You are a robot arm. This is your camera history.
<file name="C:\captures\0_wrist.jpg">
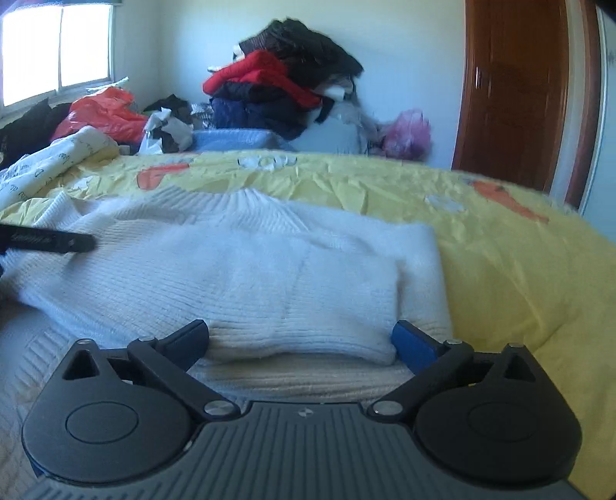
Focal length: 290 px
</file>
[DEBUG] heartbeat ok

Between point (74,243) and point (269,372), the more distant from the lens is point (74,243).
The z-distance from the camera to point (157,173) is 40 cm.
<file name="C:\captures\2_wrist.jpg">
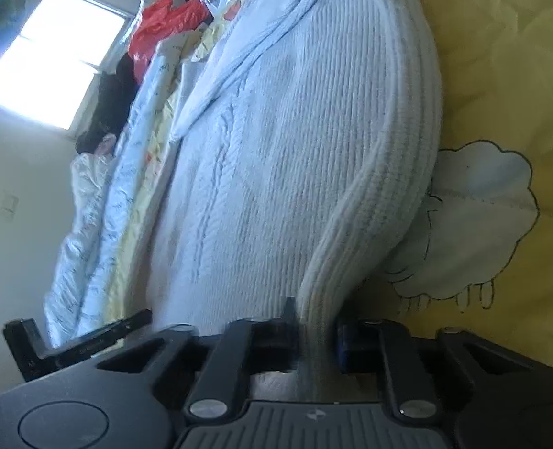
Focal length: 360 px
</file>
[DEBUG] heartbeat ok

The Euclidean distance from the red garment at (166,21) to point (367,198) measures 122 cm.
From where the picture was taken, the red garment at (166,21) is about 103 cm away.
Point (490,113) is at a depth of 12 cm.
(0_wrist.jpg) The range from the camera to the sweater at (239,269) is 19 cm.
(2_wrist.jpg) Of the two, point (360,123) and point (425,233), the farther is point (360,123).
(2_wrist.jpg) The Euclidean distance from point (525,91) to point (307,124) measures 14 cm.
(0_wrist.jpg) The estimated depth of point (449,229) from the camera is 28 cm.
